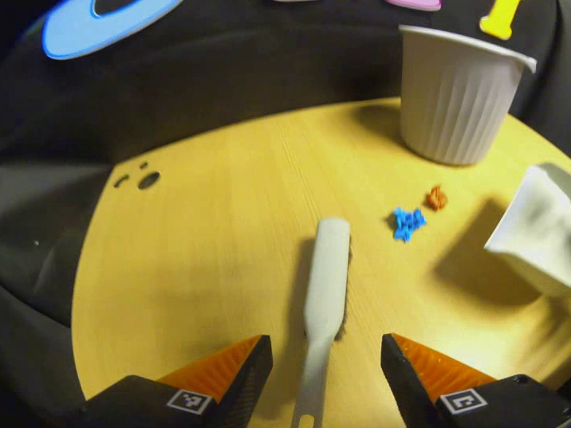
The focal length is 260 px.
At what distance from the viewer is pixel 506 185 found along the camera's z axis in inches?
13.32

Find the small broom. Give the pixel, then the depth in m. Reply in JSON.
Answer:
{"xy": [326, 292], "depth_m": 0.208}

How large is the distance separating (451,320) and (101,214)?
0.642 metres

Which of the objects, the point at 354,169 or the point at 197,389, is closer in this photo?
the point at 197,389

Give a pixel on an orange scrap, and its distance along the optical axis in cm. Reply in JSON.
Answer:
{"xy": [437, 198], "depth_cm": 31.7}

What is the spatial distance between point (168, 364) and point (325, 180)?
0.380m

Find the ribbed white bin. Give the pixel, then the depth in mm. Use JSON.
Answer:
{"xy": [458, 96], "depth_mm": 277}

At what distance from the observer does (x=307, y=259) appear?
0.314 meters

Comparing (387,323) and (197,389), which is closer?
(197,389)

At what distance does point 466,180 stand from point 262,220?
353 millimetres

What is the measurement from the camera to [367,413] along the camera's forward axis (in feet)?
0.558

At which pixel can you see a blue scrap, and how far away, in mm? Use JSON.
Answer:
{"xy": [407, 222], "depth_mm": 301}

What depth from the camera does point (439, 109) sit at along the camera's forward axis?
1.047 feet

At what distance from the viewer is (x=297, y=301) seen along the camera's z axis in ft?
0.917

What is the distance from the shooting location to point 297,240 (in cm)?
33.6

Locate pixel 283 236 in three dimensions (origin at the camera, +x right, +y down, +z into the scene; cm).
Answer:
(-0.3, 3.4, 34.4)

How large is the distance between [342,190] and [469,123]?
0.249 m

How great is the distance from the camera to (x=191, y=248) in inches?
13.99

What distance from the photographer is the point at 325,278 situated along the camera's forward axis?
0.713 feet

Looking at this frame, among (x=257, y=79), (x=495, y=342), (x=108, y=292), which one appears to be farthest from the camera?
(x=257, y=79)

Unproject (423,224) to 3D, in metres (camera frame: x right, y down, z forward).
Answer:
(0.189, 0.015, 0.316)

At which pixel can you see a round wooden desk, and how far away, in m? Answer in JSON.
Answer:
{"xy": [194, 268], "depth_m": 0.332}
